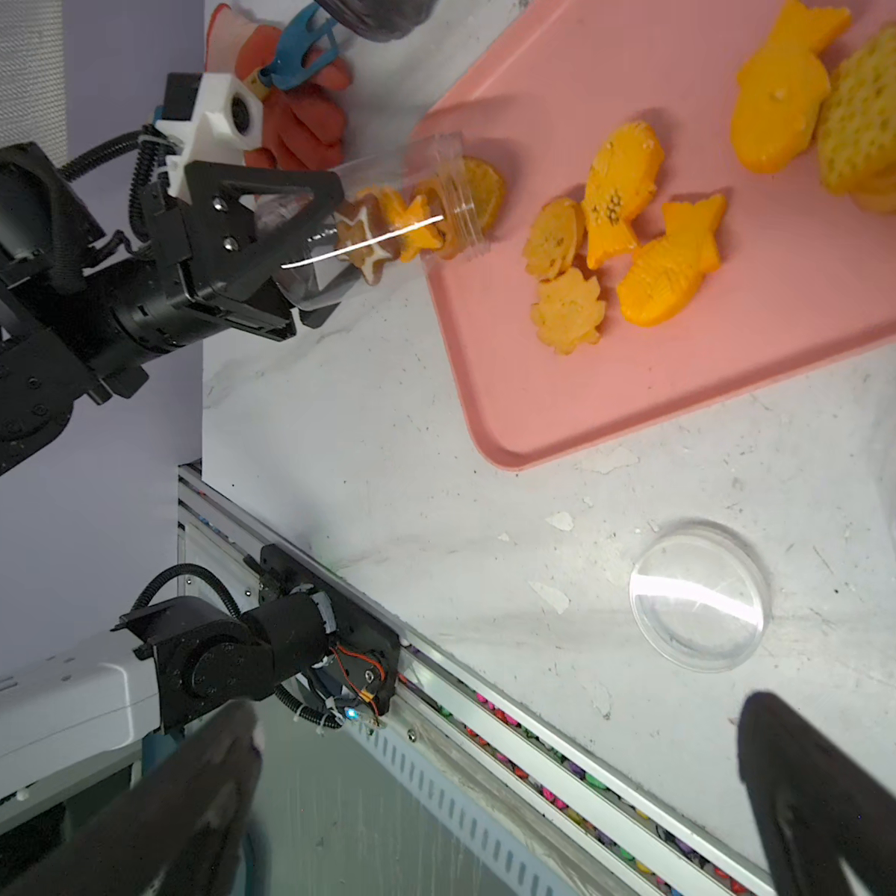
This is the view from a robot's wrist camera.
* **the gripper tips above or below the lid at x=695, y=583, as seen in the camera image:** below
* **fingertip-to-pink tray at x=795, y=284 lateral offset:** right 13 centimeters
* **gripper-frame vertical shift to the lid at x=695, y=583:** down 9 centimeters
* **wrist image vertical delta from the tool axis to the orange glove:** up 12 centimeters
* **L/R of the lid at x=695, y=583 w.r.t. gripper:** right
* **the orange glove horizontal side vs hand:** left
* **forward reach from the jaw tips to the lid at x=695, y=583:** 14 centimeters
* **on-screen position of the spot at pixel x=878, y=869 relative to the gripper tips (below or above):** below
